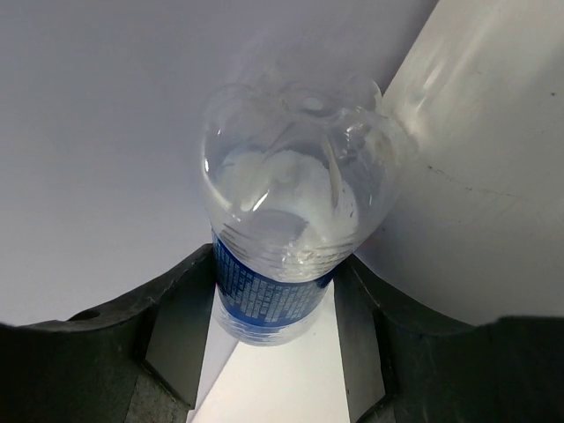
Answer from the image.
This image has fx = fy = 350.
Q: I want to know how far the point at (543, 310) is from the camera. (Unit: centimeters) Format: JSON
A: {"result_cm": 8.5}
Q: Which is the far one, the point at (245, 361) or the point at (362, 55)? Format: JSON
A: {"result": "point at (245, 361)"}
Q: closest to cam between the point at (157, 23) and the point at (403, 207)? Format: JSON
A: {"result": "point at (157, 23)"}
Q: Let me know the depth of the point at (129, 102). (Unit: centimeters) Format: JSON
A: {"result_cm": 10.6}
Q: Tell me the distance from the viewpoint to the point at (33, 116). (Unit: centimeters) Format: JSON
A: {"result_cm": 10.1}
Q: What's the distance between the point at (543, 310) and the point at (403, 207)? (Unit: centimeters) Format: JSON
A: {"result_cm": 4.9}
